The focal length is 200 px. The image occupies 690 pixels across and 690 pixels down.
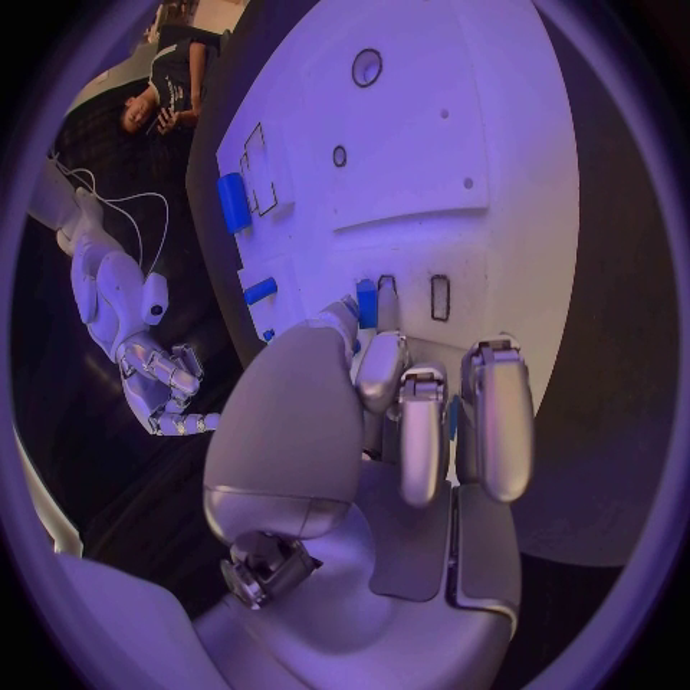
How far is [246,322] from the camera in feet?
1.305

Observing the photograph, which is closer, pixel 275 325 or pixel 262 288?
pixel 262 288

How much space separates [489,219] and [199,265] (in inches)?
48.27

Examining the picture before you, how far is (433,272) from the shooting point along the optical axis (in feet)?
0.352

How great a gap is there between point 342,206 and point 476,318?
0.107 m

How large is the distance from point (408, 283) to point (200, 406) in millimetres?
1467

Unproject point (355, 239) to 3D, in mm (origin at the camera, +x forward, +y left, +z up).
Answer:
(140, -6, 65)

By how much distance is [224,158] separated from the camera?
20.2 cm

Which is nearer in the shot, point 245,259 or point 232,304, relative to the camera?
point 245,259

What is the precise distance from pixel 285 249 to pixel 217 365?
1265 mm

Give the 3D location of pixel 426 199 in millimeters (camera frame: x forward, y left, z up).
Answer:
(91, -43, 64)

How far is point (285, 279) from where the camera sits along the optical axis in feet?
0.677

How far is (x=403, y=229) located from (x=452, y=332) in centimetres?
6.1

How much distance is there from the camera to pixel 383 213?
0.364ft

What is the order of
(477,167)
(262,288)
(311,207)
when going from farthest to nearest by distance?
(262,288) > (311,207) > (477,167)

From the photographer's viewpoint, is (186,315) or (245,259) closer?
(245,259)

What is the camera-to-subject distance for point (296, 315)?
0.729ft

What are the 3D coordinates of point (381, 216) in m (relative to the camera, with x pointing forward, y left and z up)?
(0.112, -0.022, 0.065)

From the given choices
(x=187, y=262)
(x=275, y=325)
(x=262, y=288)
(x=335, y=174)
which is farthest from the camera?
(x=187, y=262)

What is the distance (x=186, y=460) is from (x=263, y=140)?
120.1 centimetres

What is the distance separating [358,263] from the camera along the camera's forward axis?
0.142 m

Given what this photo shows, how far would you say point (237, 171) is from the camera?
0.625 feet

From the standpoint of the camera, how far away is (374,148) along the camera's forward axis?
0.311 feet
